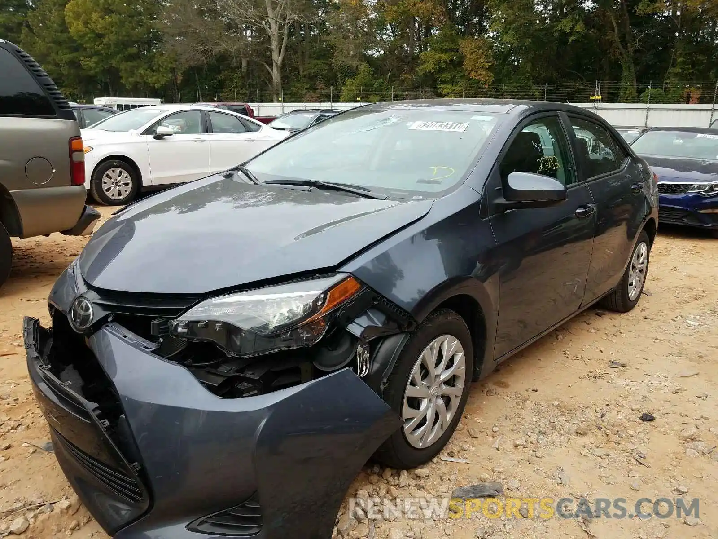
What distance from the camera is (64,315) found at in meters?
2.26

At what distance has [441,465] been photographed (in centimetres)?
261

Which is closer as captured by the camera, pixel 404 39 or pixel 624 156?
pixel 624 156

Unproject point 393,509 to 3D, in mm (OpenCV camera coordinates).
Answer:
(141, 973, 2316)

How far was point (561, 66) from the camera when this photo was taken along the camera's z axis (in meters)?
35.2

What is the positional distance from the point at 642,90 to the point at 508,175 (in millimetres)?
33666

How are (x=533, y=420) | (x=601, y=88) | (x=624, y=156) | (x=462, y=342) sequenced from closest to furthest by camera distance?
(x=462, y=342), (x=533, y=420), (x=624, y=156), (x=601, y=88)

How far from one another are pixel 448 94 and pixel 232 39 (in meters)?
17.6

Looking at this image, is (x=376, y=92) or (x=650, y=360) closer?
(x=650, y=360)

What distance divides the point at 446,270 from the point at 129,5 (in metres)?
52.5

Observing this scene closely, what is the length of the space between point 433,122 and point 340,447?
209 cm

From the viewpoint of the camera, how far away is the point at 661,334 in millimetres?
4309

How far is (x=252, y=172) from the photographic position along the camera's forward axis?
3.33 metres

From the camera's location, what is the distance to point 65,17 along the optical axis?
159 feet

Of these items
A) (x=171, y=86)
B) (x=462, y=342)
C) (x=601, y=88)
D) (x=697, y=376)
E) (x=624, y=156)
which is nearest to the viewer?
(x=462, y=342)

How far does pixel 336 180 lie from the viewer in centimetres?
300

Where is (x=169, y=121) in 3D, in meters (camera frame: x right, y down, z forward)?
(-3.04, -2.36, 9.14)

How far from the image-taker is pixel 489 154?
2885mm

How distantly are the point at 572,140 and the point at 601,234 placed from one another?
64 centimetres

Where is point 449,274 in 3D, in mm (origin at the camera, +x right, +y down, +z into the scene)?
(379, 22, 2389)

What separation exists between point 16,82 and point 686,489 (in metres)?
4.95

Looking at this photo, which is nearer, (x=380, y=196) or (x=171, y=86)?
(x=380, y=196)

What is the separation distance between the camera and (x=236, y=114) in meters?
10.2
